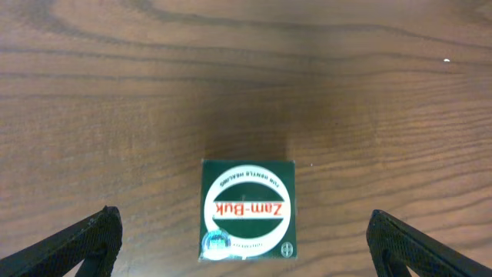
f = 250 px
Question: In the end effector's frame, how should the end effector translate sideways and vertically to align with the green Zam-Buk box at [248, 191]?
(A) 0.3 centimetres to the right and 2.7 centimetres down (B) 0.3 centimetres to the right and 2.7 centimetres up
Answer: (A)

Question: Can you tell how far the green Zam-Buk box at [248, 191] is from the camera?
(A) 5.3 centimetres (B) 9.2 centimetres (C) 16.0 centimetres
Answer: (C)

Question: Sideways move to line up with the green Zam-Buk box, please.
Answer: 0.3 centimetres to the right

